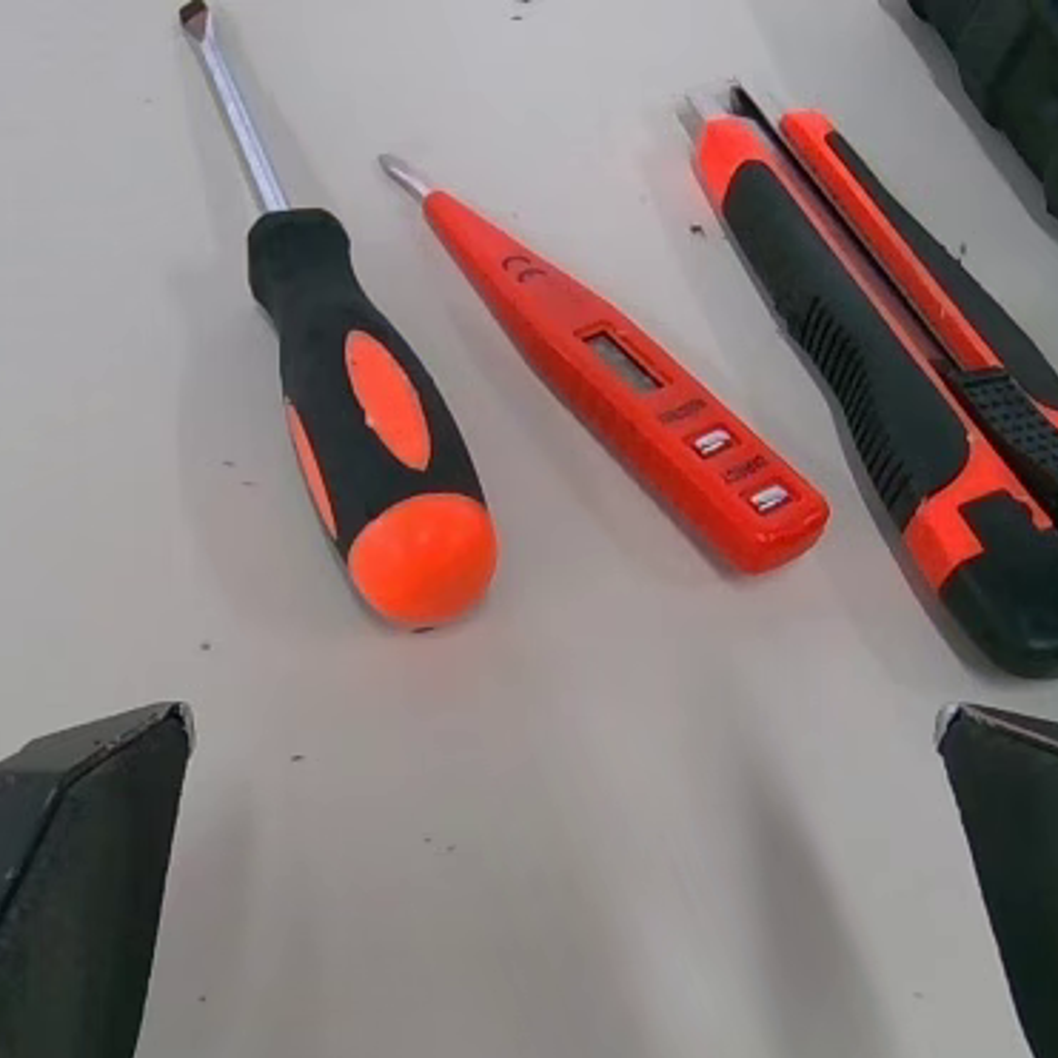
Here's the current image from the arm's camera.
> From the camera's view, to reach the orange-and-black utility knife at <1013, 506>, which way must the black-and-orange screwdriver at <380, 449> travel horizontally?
Right.
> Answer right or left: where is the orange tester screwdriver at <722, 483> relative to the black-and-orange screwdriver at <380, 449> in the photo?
Right.
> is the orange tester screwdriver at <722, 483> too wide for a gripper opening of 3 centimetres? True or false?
False.
